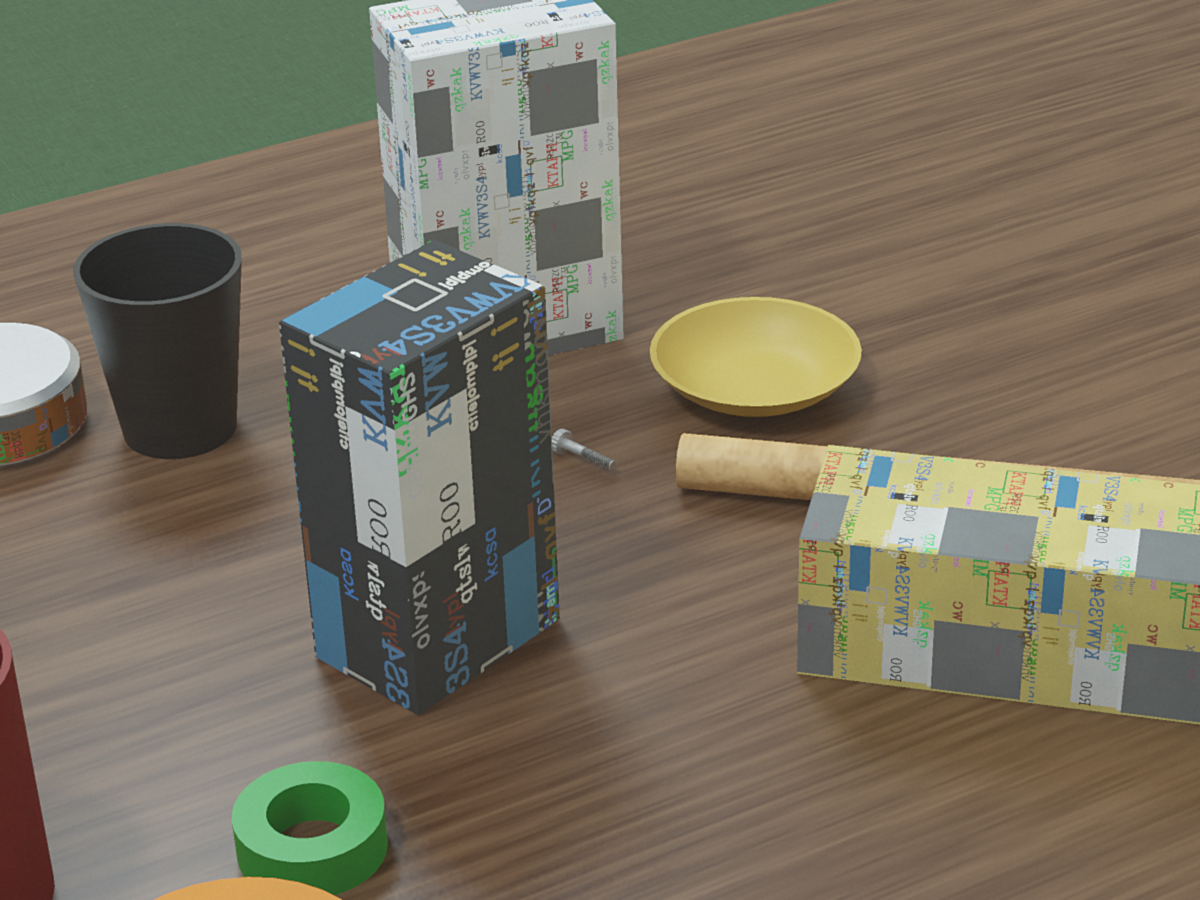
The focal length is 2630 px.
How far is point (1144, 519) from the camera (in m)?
1.06
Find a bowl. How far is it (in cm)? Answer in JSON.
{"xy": [755, 355], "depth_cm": 129.8}
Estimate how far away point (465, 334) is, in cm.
101.0
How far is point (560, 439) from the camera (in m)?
1.23
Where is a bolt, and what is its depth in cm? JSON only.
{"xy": [567, 444], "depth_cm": 122.8}
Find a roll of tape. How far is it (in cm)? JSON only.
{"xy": [311, 801], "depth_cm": 101.7}
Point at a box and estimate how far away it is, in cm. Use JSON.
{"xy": [507, 146], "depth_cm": 124.0}
